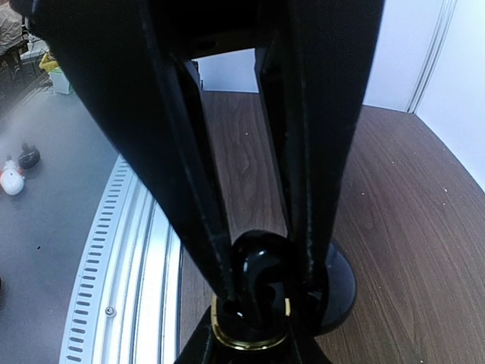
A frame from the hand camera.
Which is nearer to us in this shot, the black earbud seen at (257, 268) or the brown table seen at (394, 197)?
the black earbud
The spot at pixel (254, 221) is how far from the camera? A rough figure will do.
34 centimeters
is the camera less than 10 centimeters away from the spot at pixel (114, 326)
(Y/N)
N
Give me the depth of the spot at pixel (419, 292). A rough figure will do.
27 centimeters
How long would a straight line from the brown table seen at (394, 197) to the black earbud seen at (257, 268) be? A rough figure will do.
44 centimeters
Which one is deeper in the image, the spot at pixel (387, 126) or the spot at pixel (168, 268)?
the spot at pixel (387, 126)
